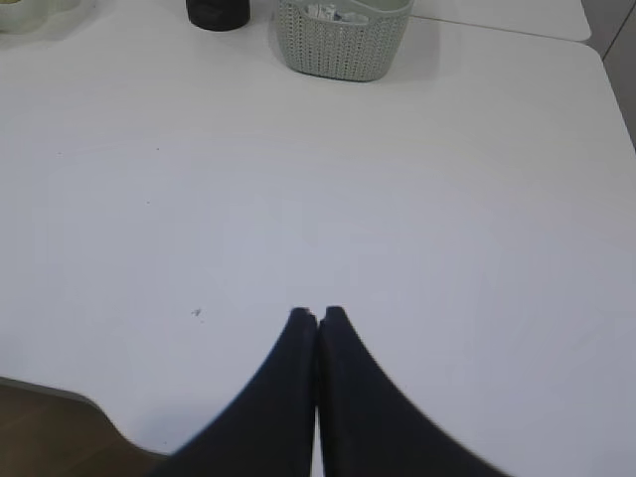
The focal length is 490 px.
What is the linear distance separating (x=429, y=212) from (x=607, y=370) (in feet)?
0.59

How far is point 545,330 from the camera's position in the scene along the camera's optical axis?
0.37m

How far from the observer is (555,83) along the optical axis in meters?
0.59

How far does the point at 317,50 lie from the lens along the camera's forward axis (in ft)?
1.75

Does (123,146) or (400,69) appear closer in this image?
(123,146)

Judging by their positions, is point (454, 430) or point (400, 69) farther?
point (400, 69)

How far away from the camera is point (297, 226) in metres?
0.42

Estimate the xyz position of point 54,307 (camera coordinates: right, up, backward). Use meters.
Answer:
(-0.194, -0.064, -0.358)

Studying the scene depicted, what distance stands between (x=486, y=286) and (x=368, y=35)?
28.4cm

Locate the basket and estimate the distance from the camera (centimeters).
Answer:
(338,45), 52.3 centimeters

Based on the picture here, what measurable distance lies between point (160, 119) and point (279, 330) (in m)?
0.26

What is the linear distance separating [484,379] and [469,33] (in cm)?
47.5

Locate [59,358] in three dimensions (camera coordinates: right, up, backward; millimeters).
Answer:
(-178, -94, -335)

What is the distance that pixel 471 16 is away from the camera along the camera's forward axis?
67.7cm

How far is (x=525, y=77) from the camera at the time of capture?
1.937 ft

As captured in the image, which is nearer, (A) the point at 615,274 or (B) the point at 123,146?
(A) the point at 615,274

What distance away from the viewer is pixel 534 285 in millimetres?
397

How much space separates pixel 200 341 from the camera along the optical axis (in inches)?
13.70
